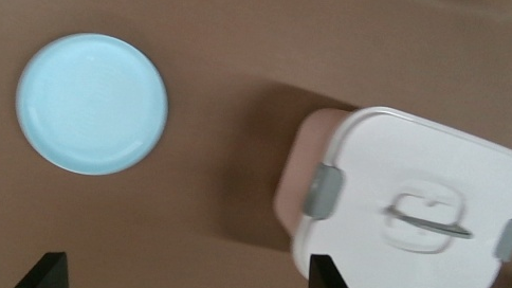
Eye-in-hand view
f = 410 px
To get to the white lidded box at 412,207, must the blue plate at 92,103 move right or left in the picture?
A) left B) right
B) right

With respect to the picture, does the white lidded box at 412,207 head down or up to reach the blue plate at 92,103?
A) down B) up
B) up

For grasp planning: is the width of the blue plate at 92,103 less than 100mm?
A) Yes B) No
B) No

